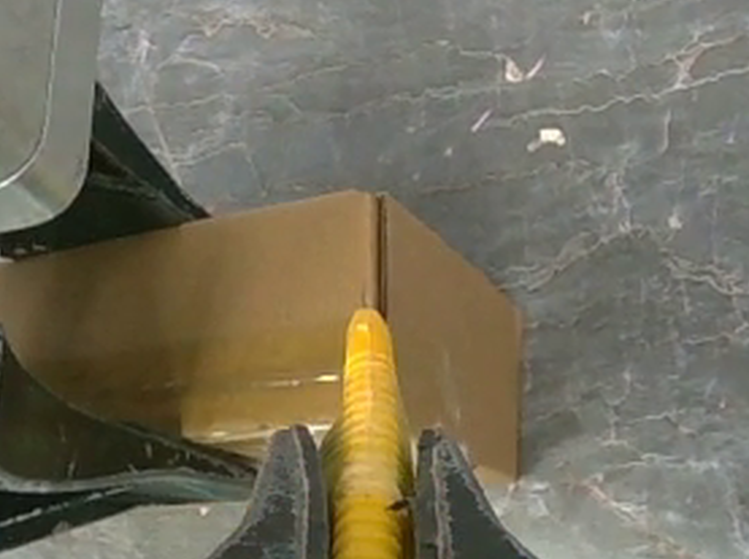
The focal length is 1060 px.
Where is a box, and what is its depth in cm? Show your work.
Position in the image: (196, 330)
Edge pixels: (218, 443), (241, 215)
Apparent size = sqrt((241 - 218)^2 + (443 - 215)^2) = 229 px
Real size: about 5.1 cm
Depth = focal length * real size / apparent size = 1060 * 5.1 / 229 = 23.6 cm
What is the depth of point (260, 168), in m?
0.349
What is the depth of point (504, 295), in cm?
30.4
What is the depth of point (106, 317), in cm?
24.1
